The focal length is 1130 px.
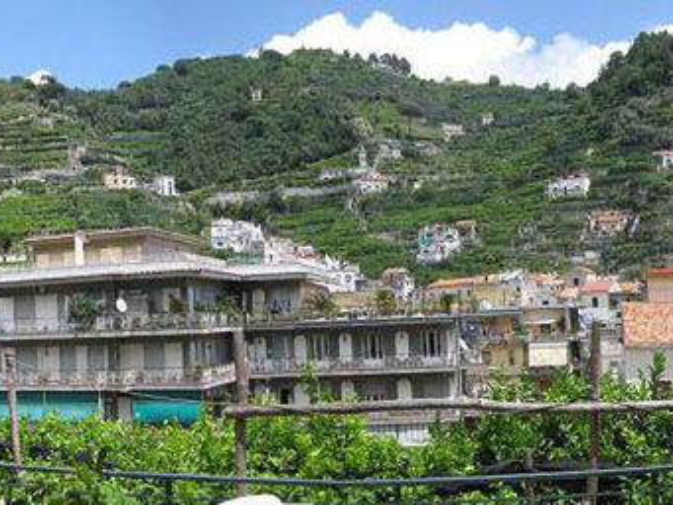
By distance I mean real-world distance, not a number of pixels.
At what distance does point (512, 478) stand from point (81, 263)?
29.6 m

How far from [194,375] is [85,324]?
362cm

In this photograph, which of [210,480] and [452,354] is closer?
[210,480]

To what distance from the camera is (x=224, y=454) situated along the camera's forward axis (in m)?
9.81

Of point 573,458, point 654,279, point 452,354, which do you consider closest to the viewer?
point 573,458

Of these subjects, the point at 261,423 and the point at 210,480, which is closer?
the point at 210,480

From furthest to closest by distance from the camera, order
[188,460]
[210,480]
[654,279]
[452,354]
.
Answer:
[654,279] > [452,354] > [188,460] > [210,480]

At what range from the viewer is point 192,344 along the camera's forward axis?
103ft

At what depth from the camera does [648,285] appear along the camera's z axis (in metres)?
43.1

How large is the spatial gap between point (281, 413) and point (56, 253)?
93.1 ft

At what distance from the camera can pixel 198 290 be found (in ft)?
106

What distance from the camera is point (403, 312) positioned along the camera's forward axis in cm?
3115

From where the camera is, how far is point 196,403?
29.0 m

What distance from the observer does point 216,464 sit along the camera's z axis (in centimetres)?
976

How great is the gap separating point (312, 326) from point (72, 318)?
6769 millimetres

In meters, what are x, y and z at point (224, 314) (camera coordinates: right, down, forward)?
(-3.09, 1.73, 32.04)

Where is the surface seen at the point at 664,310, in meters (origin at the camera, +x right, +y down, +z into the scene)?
(9.05, 1.62, 30.65)

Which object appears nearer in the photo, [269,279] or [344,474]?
[344,474]

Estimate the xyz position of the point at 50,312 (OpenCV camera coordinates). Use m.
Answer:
(-8.06, 1.71, 33.26)

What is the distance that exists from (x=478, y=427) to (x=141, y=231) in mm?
24491

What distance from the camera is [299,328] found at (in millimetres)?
31582

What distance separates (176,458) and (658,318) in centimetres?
2305

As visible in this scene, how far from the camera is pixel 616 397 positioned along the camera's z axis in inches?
340
